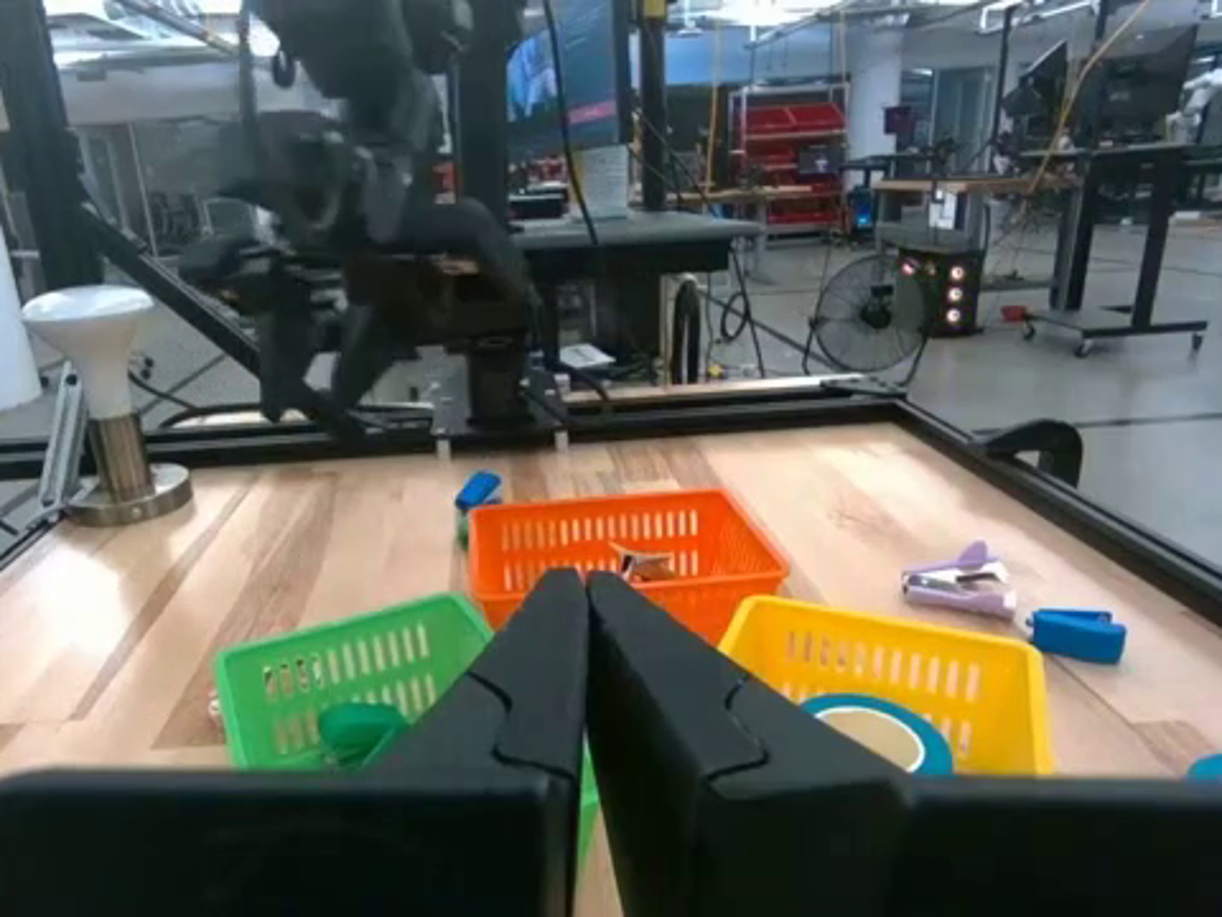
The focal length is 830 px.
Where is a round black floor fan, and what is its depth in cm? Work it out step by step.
Location: (869, 322)
Endpoints: (815, 309), (929, 324)
Size in the image = √((929 - 815)² + (324 - 309)²) = 115 px
Actual size ≈ 48.7 cm
Distance = focal length · actual size / size in the image = 830 · 48.7 / 115 = 351.5 cm
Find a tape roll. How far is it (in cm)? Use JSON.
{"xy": [874, 722], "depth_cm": 33.1}
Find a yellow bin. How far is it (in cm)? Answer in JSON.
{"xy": [966, 676], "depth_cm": 32.7}
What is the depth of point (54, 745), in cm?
39.0
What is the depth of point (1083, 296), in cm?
375.9
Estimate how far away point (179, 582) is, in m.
0.545
